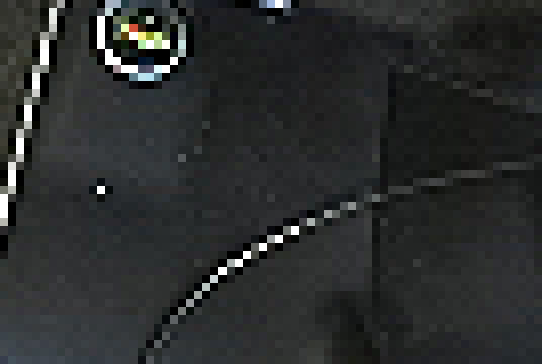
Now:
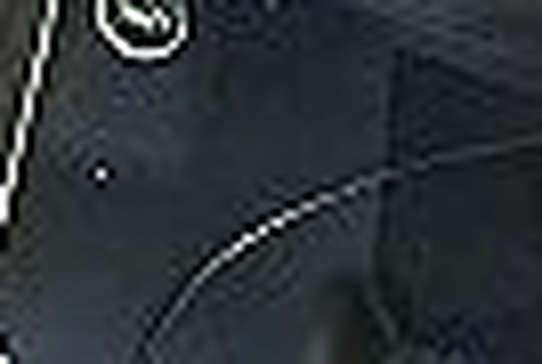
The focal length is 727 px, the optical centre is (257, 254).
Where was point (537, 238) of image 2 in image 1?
[528, 260]
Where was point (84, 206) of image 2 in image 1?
[82, 223]
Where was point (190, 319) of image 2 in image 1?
[182, 339]
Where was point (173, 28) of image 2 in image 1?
[173, 45]
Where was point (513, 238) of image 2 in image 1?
[504, 260]
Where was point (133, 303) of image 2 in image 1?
[130, 317]
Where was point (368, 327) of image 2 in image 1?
[363, 344]
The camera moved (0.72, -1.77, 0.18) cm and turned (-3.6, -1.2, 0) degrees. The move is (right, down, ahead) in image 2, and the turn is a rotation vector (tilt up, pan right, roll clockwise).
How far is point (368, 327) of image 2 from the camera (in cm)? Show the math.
Match in image 1: (363, 344)
Lens distortion: small
Without the rotation = (363, 344) rotated by (3.6, 1.2, 0) degrees = (378, 298)
Disparity in y = 298 - 327 = -29 px
Pixels from centre = 298 - 254 = 44 px
Depth = (focal length * move down - pixels from centre * move ahead) / disparity = (727 * (-1.77) - 44 * 0.18) / (-29) = (-1286.79 - 7.92) / (-29) = -1294.71 / (-29) = 44.6 cm
